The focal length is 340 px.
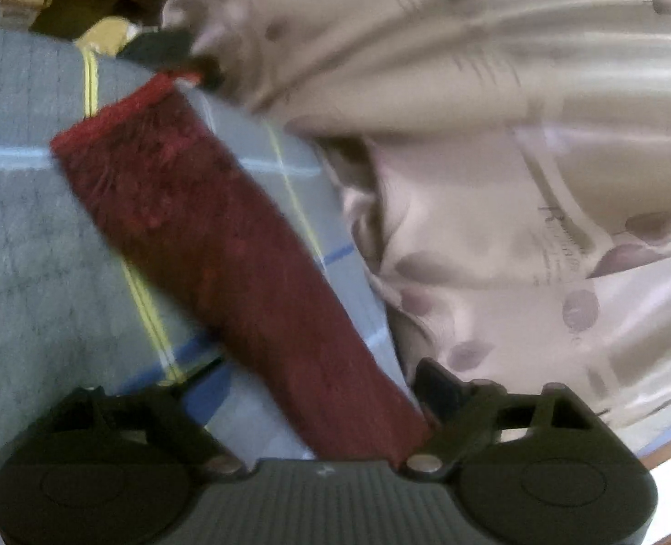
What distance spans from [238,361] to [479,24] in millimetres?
517

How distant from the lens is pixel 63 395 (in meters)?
0.082

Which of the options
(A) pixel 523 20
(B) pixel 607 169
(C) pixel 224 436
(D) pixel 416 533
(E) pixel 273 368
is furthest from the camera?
(B) pixel 607 169

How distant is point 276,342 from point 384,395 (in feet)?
0.559

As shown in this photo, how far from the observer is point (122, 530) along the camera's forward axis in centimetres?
3.4

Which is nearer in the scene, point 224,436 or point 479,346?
point 224,436

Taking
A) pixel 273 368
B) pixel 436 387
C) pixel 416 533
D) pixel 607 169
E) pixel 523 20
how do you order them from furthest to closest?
pixel 607 169 → pixel 523 20 → pixel 273 368 → pixel 436 387 → pixel 416 533

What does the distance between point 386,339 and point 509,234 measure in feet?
0.703

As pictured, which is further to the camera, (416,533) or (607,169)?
(607,169)

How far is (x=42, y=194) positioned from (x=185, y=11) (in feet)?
2.261

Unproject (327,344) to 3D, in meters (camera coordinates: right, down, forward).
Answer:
(-0.006, 0.053, 0.248)

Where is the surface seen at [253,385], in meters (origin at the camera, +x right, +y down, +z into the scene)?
(-0.046, 0.063, 0.181)

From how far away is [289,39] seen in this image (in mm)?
506

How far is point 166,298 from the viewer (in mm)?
144

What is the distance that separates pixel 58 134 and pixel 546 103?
0.519 metres

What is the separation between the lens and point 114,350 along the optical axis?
110mm

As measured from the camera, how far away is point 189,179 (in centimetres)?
16.2

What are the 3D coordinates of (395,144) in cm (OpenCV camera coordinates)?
(9.1, -19.3, 48.5)

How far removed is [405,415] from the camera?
35.4cm

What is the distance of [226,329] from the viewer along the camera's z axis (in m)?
0.167

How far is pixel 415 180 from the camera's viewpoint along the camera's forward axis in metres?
0.472

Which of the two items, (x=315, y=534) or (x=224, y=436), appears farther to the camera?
(x=224, y=436)

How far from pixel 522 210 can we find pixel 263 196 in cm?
38.4
